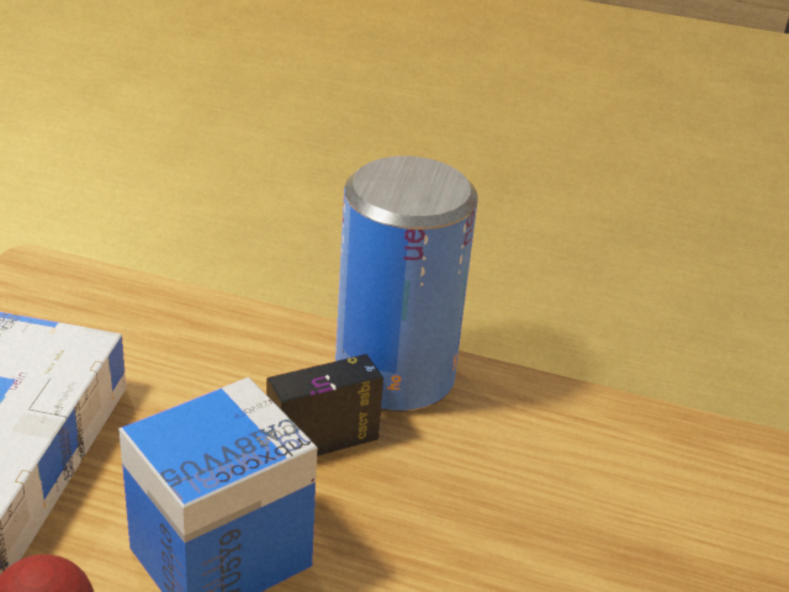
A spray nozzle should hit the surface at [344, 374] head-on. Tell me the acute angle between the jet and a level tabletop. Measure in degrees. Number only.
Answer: 90
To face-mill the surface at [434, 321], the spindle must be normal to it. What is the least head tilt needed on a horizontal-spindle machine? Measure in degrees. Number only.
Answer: 0
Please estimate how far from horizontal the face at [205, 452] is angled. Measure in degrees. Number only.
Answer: 0
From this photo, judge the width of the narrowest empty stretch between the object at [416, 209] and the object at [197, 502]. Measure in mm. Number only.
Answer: 85
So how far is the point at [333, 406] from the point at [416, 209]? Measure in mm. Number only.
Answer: 105
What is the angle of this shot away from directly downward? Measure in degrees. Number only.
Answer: 55
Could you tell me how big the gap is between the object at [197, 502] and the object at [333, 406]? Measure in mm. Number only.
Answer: 24
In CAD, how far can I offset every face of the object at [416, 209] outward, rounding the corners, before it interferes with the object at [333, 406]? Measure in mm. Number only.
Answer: 5
